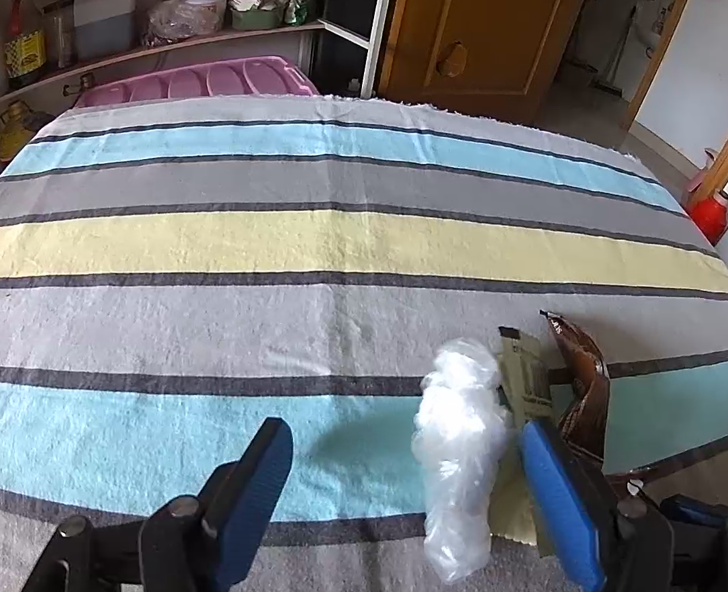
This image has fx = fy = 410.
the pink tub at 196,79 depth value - 31 inches.
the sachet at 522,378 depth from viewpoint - 5 inches.
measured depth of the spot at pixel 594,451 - 5 inches.
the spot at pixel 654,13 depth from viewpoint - 85 inches.
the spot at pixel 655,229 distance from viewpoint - 10 inches.
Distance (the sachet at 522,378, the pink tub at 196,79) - 37 inches.
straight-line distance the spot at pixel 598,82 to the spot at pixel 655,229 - 132 inches.
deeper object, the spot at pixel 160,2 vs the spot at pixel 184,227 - The spot at pixel 160,2.
